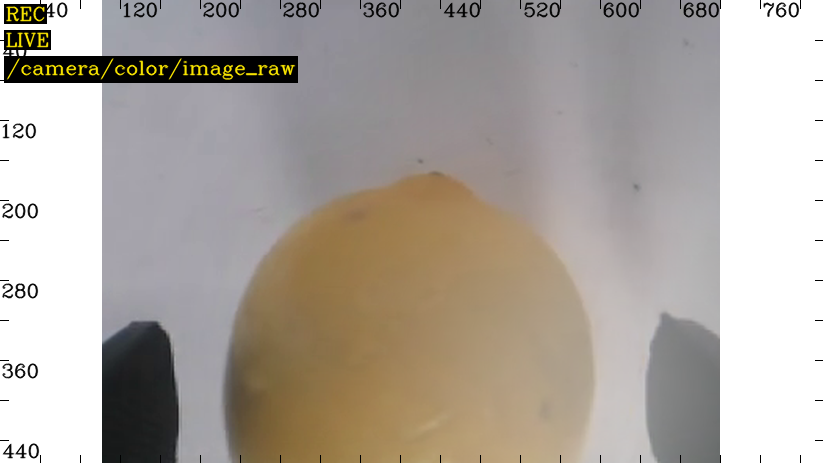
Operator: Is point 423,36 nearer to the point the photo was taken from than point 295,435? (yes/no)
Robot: No
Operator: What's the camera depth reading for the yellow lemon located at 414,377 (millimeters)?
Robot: 93mm
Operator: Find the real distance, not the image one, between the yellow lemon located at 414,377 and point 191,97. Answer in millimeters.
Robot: 97mm
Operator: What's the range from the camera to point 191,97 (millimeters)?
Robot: 164mm
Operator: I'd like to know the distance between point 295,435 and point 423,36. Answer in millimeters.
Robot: 79mm
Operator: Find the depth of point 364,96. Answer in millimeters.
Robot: 150mm
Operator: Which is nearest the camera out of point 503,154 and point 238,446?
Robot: Point 238,446
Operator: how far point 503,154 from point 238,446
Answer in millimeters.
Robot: 68mm
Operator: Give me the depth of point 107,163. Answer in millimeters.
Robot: 174mm
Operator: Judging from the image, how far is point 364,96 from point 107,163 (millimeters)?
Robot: 65mm
